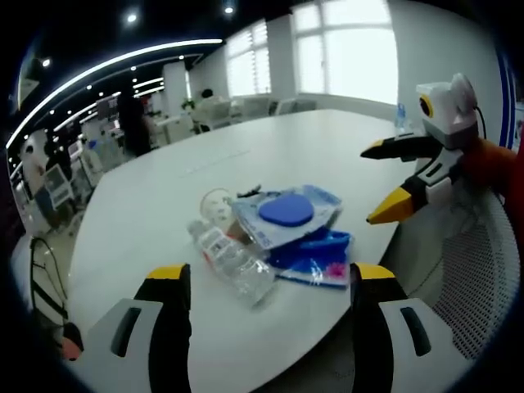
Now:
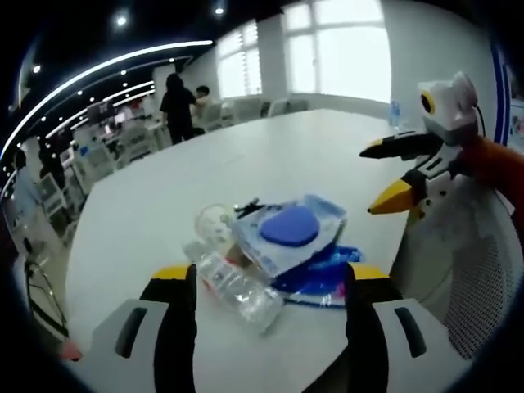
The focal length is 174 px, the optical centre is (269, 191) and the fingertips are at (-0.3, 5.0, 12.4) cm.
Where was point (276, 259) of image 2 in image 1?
[270, 235]
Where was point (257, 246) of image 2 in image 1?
[254, 222]
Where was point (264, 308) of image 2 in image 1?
[257, 282]
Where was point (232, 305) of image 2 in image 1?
[228, 276]
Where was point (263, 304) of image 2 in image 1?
[256, 277]
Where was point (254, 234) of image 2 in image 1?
[252, 213]
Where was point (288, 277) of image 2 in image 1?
[281, 253]
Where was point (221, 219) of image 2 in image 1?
[223, 200]
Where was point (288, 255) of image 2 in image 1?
[282, 233]
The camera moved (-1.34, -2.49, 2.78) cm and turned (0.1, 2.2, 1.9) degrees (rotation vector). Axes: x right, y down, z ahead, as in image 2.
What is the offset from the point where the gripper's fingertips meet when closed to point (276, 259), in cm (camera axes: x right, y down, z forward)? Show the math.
Match in image 1: (270, 235)
Lens distortion: too large to triangulate
Depth ≈ 20.9 cm
Right of the camera ≈ 0.9 cm
Down from the camera ≈ 8.6 cm
Offset = (right, down, depth) - fingertips = (0.9, 8.6, 20.9) - (-0.3, 5.0, 12.4) = (1.2, 3.6, 8.5) cm
Is that point where the fingertips would close? no
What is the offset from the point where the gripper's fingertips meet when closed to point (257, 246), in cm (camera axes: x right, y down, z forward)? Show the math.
Match in image 1: (254, 222)
Lens distortion: small
With the camera's turn undone = (254, 222) rotated by (-0.1, -2.2, -1.9) degrees = (248, 223)
Shift in y = 223 - 246 = -23 px
Pixels from centre = 223 - 191 = 32 px
Depth = (focal length × move down - pixels from centre × move ahead) / shift = (174 × (-2.49) - 32 × 2.78) / (-23) = (-433.26 - 88.96) / (-23) = -522.22 / (-23) = 22.7 cm
Right of the camera = (x - centre x) × depth / focal length = (257 - 269) × 22.7 / 174 = -1.6 cm
Down from the camera = (y - centre y) × depth / focal length = (246 - 191) × 22.7 / 174 = 7.2 cm
Offset = (right, down, depth) - fingertips = (-1.6, 7.2, 22.7) - (-0.3, 5.0, 12.4) = (-1.3, 2.2, 10.3) cm
Is that point where the fingertips would close? no
